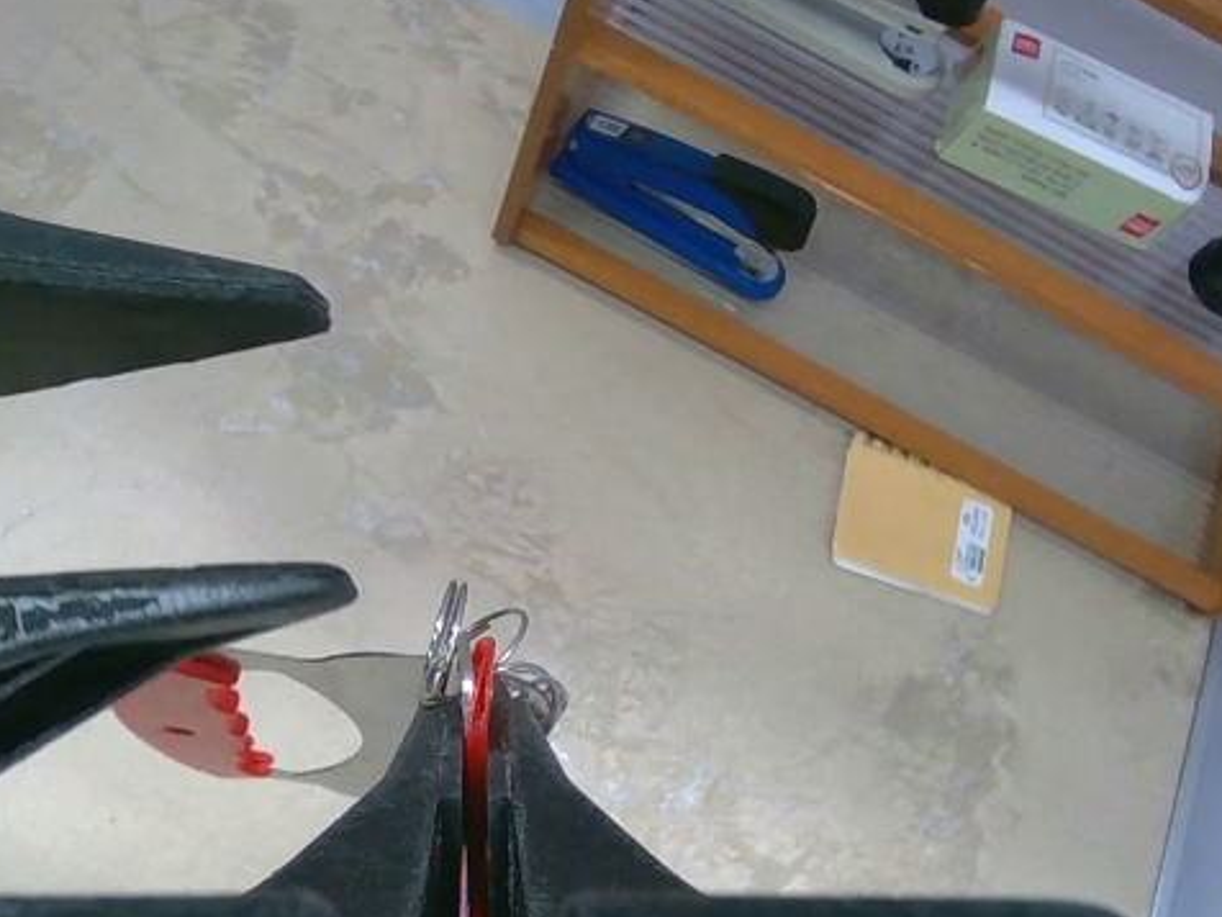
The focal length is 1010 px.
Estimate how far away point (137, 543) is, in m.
0.505
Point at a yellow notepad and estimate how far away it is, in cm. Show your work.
Pixel: (920, 532)
Edges: (839, 497), (1006, 550)
Size in pixels = √((1006 − 839)² + (550 − 497)²) = 175 px
True size ≈ 10.6 cm
Depth = focal length × true size ÷ size in pixels = 1010 × 10.6 ÷ 175 = 61.2 cm
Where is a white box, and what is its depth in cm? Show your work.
Pixel: (1051, 124)
Edges: (960, 81), (1201, 196)
Size in pixels = √((1201 − 960)² + (196 − 81)²) = 267 px
True size ≈ 11.8 cm
Depth = focal length × true size ÷ size in pixels = 1010 × 11.8 ÷ 267 = 44.6 cm
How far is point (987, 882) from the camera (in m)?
0.544
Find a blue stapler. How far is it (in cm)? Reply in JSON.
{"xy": [640, 175], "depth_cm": 57.6}
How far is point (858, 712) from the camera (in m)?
0.555
